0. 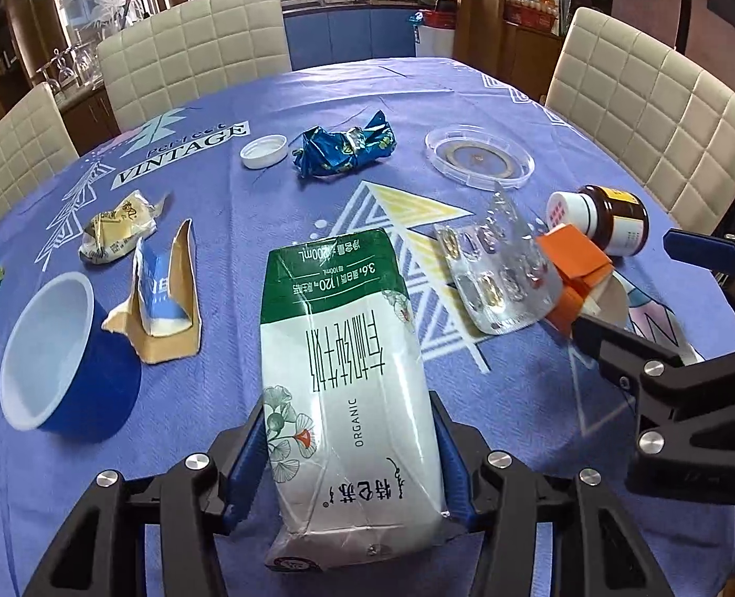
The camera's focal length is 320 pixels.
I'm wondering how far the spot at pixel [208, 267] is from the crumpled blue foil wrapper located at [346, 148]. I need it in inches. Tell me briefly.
~4.9 inches
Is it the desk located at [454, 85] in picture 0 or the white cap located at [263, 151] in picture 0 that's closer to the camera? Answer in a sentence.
The white cap is closer.
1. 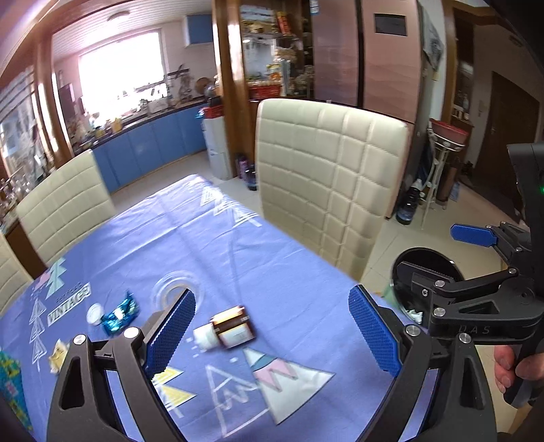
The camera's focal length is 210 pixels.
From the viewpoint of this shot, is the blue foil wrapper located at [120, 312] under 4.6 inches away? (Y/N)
N
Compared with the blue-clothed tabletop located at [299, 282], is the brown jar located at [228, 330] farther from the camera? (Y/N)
N
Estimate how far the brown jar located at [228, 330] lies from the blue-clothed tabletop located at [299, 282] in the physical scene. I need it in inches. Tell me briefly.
Close to 5.1 inches.
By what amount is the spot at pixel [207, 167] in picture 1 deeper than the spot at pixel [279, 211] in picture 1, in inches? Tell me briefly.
72.9 inches more distance.
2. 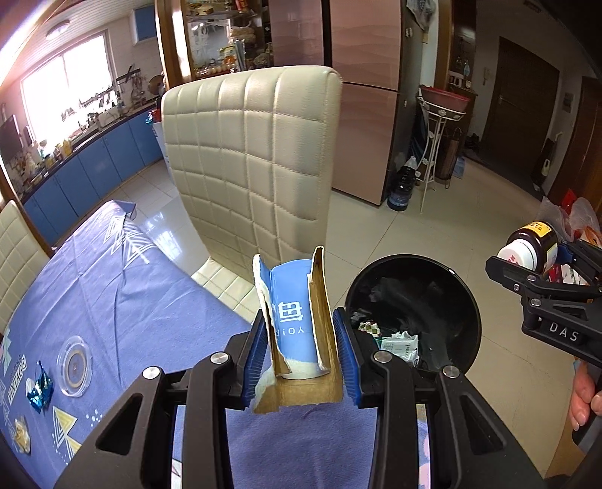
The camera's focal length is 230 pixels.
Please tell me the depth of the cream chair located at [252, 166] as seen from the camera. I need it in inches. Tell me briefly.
Estimated at 12.3 inches.
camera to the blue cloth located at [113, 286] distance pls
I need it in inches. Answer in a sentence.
I'd estimate 10.0 inches.
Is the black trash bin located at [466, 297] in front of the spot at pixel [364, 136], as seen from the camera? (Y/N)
Y
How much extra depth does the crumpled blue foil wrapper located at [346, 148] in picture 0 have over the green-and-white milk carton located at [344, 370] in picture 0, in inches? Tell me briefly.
4.4 inches, approximately.
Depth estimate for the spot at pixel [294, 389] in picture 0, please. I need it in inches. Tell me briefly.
Close to 4.0 inches.
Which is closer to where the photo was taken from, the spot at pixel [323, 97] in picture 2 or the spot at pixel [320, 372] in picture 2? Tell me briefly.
Going with the spot at pixel [320, 372] in picture 2.
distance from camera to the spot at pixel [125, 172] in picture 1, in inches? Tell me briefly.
About 90.7 inches from the camera.
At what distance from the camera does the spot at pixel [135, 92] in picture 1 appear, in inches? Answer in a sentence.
The camera is 81.3 inches from the spot at pixel [135, 92] in picture 1.
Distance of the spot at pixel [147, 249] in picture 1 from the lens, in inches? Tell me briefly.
14.5 inches from the camera.
